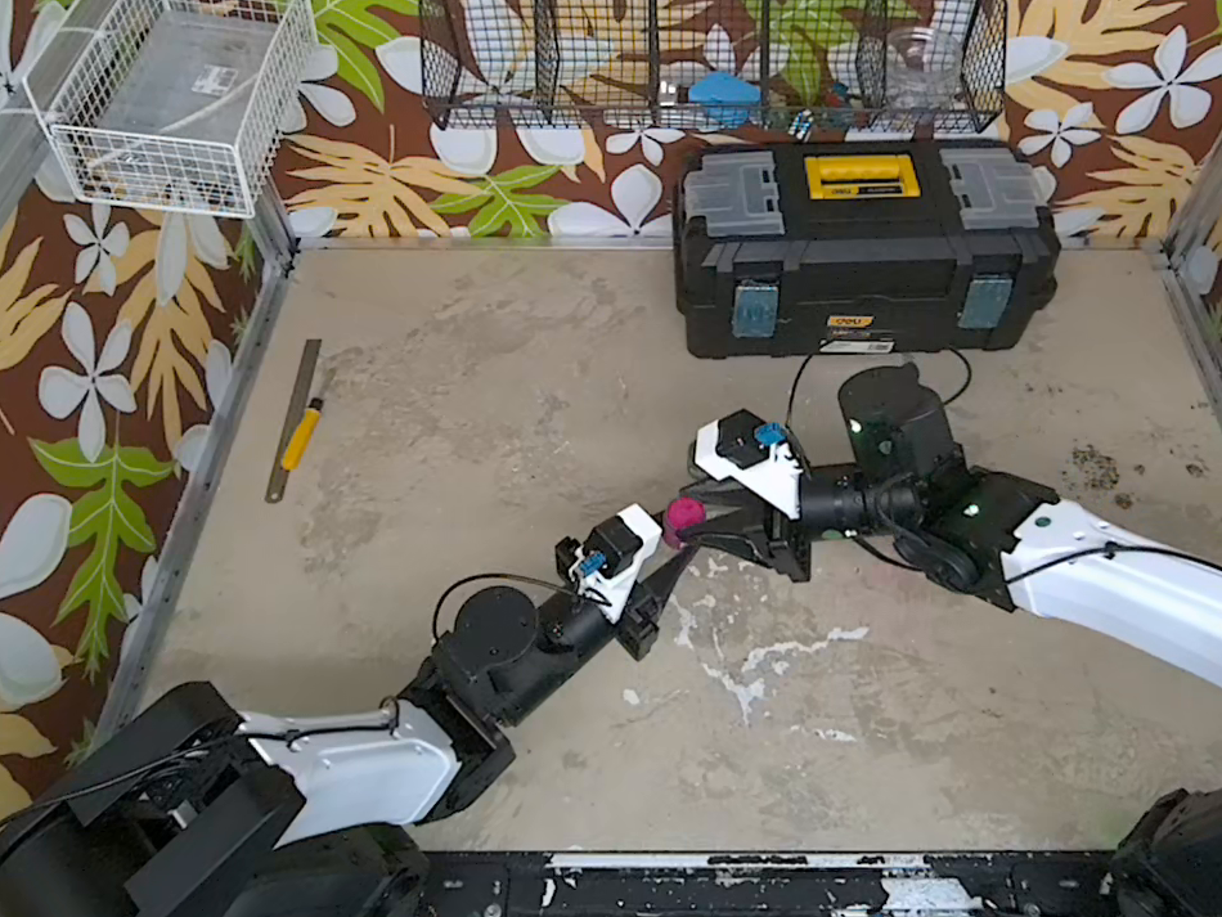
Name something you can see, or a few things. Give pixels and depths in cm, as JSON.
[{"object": "black toolbox", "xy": [781, 247], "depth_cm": 98.6}, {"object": "black base mounting rail", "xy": [1061, 908], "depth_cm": 75.7}, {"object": "black wire basket", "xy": [660, 26], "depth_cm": 98.6}, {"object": "blue object in basket", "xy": [731, 99], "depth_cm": 95.9}, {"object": "yellow handled metal file", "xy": [308, 413], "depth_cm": 105.5}]
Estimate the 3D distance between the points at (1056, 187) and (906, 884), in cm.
83.3
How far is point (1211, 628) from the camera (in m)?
0.494
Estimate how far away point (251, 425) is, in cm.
107.4
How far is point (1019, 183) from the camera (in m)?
1.062
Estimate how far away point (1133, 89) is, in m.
1.089
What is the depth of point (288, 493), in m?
1.003
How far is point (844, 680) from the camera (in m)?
0.881
